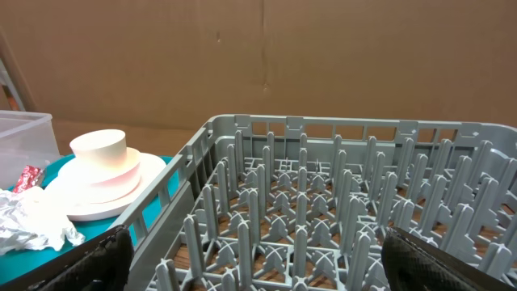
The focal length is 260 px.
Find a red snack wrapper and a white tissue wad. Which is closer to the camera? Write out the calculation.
Red snack wrapper: pixel (33, 174), depth ≈ 42.7 cm
White tissue wad: pixel (36, 225), depth ≈ 32.5 cm
Compare the depths: 32.5 < 42.7
Closer to the camera: white tissue wad
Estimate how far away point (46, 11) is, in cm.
67.6
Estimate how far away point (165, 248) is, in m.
0.296
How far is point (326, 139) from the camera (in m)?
0.451
